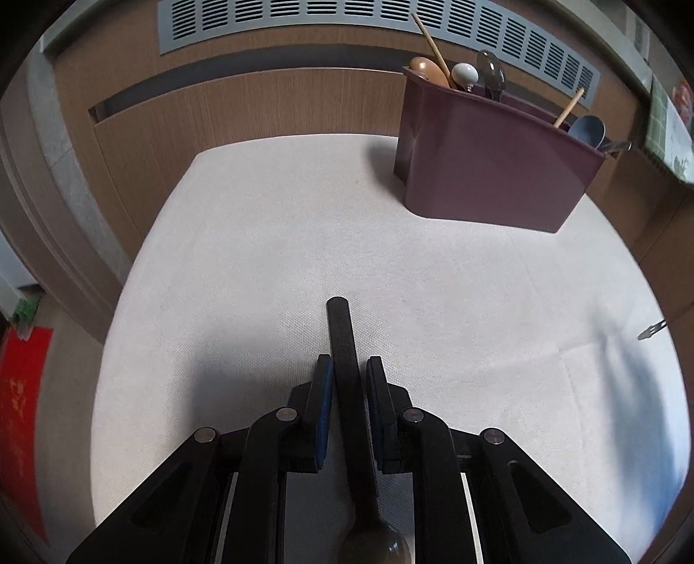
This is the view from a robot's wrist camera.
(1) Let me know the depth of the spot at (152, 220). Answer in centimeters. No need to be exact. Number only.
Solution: 34
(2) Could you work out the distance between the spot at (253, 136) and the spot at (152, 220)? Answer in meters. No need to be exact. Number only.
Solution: 0.23
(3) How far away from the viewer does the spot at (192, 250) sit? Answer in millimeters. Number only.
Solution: 165
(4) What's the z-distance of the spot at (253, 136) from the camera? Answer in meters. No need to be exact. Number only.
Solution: 0.27
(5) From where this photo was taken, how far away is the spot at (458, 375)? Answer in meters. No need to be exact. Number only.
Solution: 0.13
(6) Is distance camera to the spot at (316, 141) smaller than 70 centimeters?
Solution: Yep
